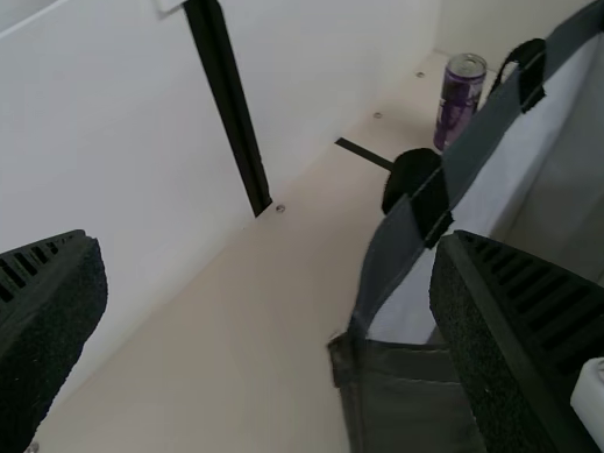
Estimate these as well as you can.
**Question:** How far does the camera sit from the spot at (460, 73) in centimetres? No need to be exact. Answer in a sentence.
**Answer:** From the viewpoint of this photo, the spot at (460, 73) is 60cm away.

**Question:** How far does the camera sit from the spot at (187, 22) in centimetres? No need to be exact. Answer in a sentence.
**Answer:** From the viewpoint of this photo, the spot at (187, 22) is 44cm away.

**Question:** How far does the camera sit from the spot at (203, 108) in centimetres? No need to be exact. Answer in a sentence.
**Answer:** From the viewpoint of this photo, the spot at (203, 108) is 51cm away.

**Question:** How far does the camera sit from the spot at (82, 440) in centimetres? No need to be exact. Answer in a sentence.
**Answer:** From the viewpoint of this photo, the spot at (82, 440) is 55cm away.

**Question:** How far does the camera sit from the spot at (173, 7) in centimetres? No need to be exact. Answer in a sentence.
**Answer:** From the viewpoint of this photo, the spot at (173, 7) is 42cm away.

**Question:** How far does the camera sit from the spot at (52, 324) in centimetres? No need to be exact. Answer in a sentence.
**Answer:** From the viewpoint of this photo, the spot at (52, 324) is 9cm away.

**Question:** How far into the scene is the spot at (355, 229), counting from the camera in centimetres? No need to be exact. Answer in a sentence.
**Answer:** In camera coordinates, the spot at (355, 229) has a depth of 66cm.

